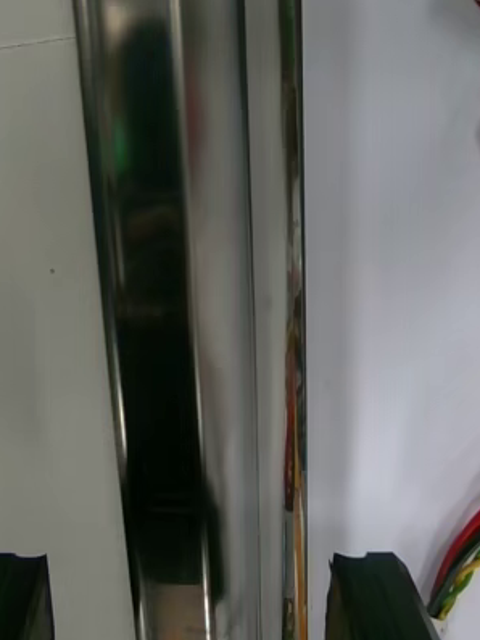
(1) Is the distance from the camera to the surface at (53, 197) greater than the distance to the surface at (348, 547)? True or false?
Solution: false
(2) Is the distance from the camera to the surface at (318, 162) greater than the distance to the surface at (41, 461)? True or false?
Solution: false
(3) Camera-to-surface at (372, 134) range? (Unit: mm)
Solution: 95 millimeters from the camera.
(4) How far is the surface at (57, 318) from where the picture was taken? (Unit: mm)
Solution: 112 millimeters or so.
(5) depth from camera for the surface at (319, 0)
(Unit: mm)
Solution: Somewhere near 88 millimeters.
(6) how far is the surface at (57, 318) from the surface at (318, 162) in real life
(Unit: mm)
Solution: It comes to 52 millimeters.
